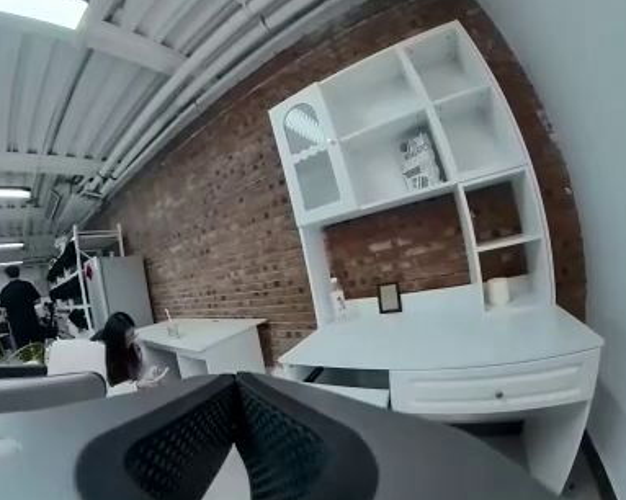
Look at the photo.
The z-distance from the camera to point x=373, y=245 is 136.2 cm.
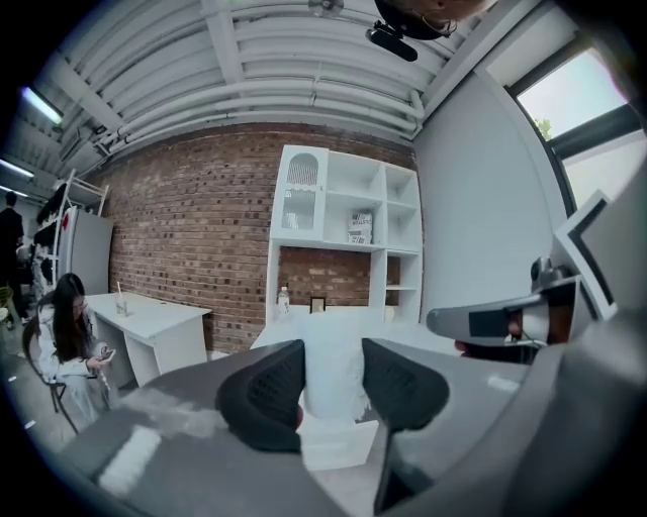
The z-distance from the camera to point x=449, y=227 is 102.1 cm.
